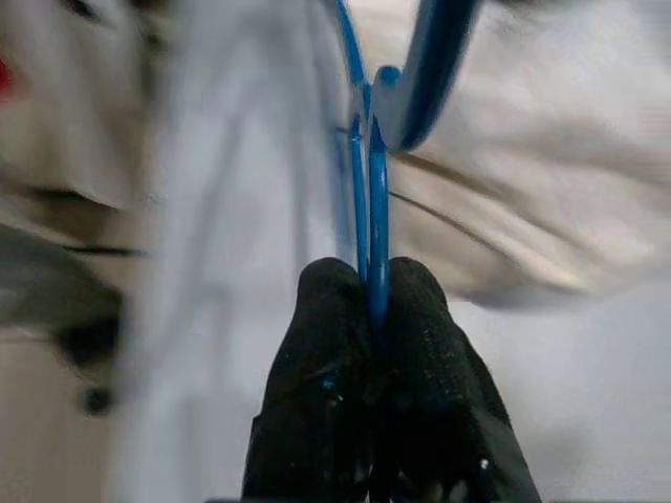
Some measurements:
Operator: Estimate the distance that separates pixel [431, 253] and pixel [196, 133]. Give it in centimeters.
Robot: 12.2 cm
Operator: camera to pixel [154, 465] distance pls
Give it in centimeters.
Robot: 13.8 cm
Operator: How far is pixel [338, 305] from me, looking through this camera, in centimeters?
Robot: 7.4 cm
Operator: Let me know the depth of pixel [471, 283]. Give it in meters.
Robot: 0.187 m
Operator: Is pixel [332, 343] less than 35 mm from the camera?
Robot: No
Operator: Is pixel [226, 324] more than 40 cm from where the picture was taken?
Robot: No
